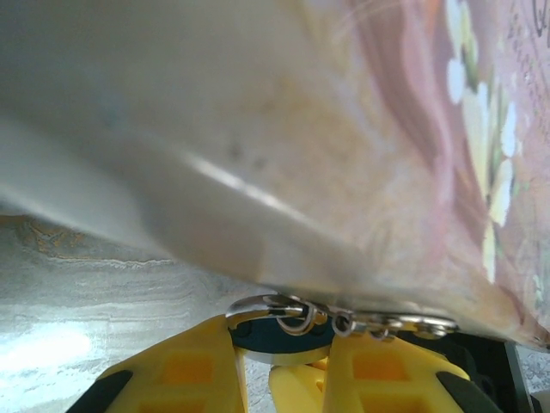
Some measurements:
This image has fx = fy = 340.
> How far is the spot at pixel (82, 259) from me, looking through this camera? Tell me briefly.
Maybe 11.2 centimetres.
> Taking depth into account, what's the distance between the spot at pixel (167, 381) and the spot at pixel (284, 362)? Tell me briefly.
I'd say 3.9 centimetres.
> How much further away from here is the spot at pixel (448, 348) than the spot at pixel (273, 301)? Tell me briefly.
I'd say 5.0 centimetres.
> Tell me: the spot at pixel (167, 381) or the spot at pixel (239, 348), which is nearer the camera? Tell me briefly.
Going with the spot at pixel (167, 381).
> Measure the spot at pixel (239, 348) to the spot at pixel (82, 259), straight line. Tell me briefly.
I get 6.5 centimetres.
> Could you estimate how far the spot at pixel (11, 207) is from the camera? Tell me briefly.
Maybe 9.4 centimetres.
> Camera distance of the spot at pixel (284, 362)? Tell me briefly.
Somewhere near 9.3 centimetres.
